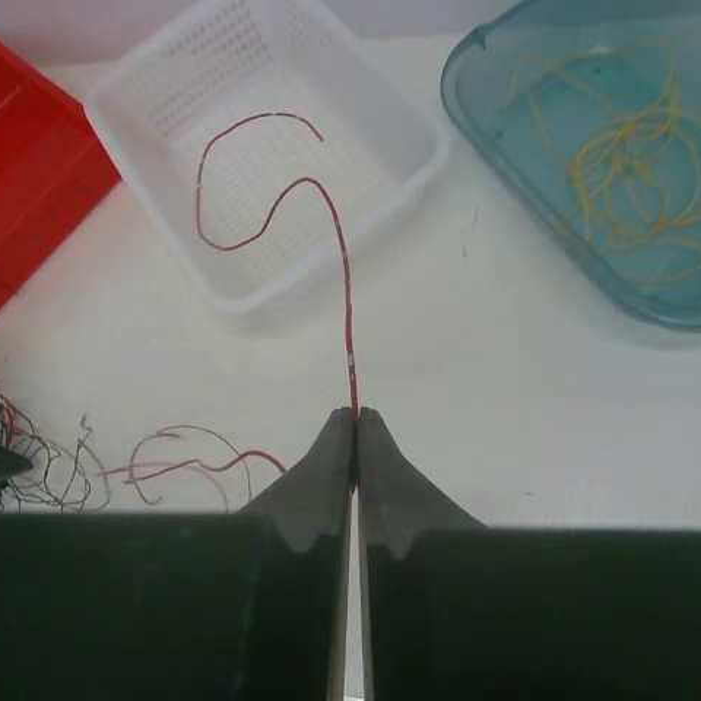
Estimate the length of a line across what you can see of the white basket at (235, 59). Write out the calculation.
True size ≈ 26.5 cm
Edges: (153, 218), (372, 60)
Size in pixels = √((372 − 153)² + (218 − 60)²) = 270 px
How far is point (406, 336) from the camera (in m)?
0.572
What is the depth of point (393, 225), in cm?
60.8
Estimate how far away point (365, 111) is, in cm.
60.9
